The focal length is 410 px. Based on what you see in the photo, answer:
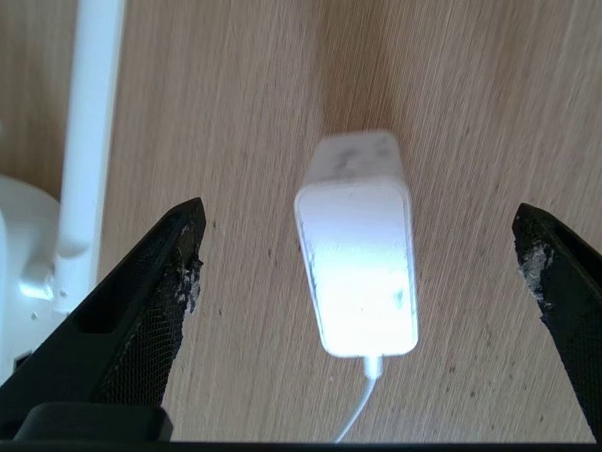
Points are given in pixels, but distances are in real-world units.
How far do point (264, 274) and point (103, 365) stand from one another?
0.101 m

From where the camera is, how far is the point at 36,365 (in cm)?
6.5

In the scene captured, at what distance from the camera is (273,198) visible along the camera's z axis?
0.158m

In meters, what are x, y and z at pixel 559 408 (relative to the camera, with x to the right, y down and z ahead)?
(0.100, 0.071, 0.149)

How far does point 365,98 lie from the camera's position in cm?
14.6

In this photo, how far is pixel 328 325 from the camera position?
115 millimetres

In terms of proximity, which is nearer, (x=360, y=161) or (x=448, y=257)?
(x=360, y=161)

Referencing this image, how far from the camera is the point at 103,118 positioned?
154mm

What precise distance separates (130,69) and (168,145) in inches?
1.29

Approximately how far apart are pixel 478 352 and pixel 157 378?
0.122 meters

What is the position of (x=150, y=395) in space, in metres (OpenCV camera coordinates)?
(-0.029, 0.033, 0.079)

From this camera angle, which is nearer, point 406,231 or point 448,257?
point 406,231

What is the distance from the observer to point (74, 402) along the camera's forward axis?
59 millimetres

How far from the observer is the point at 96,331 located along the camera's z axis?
0.247ft

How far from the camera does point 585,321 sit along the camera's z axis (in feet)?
0.251

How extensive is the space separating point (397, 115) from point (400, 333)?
0.254ft

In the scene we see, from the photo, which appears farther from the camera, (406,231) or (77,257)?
(77,257)
